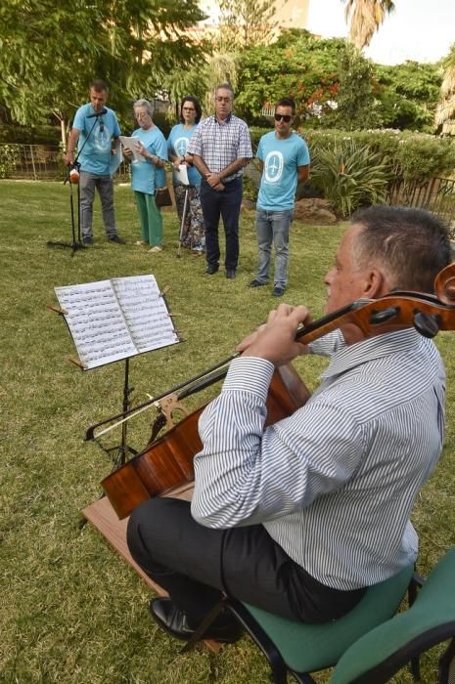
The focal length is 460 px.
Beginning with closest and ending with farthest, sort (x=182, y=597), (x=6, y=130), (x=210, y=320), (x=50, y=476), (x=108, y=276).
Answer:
(x=182, y=597) < (x=50, y=476) < (x=210, y=320) < (x=108, y=276) < (x=6, y=130)

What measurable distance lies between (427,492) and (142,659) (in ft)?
6.05

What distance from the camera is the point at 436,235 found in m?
1.19

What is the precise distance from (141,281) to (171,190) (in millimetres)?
4962

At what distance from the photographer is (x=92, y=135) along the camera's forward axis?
6.04 meters

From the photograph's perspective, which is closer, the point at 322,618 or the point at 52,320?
the point at 322,618

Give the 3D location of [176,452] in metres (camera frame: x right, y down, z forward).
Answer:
(-0.18, 0.40, 1.64)

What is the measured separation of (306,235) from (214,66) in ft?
46.7

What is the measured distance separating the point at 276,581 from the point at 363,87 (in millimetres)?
18668

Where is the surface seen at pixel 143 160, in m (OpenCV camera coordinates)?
(-1.15, -2.47, 6.23)

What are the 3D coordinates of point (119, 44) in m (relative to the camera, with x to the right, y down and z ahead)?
(-2.12, -5.87, 9.01)

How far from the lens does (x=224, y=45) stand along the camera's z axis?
2222 centimetres

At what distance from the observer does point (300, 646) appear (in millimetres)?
1288

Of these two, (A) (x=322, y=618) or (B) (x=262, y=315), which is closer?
(A) (x=322, y=618)

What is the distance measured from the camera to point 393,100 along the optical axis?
20.5 m

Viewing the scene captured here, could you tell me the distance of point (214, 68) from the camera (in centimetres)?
1902

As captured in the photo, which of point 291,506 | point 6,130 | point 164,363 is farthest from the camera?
point 6,130

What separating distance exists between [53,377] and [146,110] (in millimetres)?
4147

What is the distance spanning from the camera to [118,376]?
3.69 metres

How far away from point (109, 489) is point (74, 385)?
1.92 metres

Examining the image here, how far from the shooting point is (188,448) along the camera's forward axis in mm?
1628

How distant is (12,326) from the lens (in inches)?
166
